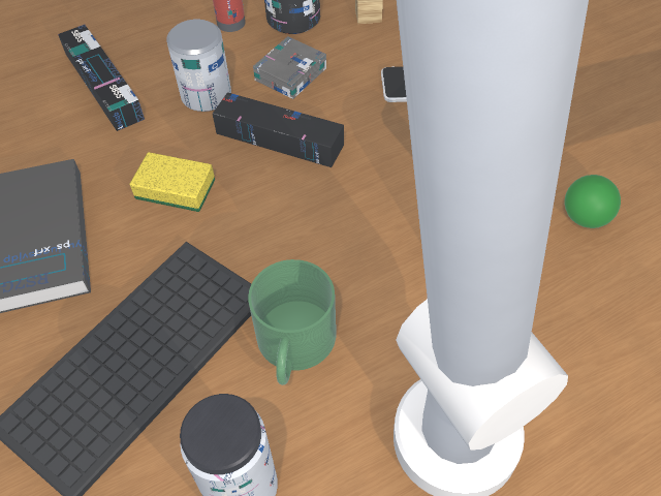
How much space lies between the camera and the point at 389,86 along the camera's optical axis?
1.076 meters

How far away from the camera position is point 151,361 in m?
0.810

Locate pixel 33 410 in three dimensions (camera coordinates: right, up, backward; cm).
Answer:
(-31.5, -17.2, -78.3)

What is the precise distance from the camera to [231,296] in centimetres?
85.8

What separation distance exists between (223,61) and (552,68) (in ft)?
2.602

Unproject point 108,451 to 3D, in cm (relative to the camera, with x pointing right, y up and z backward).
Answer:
(-22.7, -20.8, -75.4)

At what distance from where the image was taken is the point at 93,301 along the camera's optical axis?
878mm

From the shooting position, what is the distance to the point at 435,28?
27.3 cm

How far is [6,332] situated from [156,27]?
1.852 feet

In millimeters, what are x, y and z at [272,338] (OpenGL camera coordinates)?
(-61, -95, -768)

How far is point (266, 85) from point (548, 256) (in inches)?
18.99

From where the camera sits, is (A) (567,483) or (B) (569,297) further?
(B) (569,297)

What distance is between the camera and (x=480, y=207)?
0.360m

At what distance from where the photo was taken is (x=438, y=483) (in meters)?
0.706

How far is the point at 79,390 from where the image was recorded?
792 mm

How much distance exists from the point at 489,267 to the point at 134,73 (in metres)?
0.850

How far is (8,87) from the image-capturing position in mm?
1104

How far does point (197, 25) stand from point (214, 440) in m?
0.614

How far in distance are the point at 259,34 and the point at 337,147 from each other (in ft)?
0.966
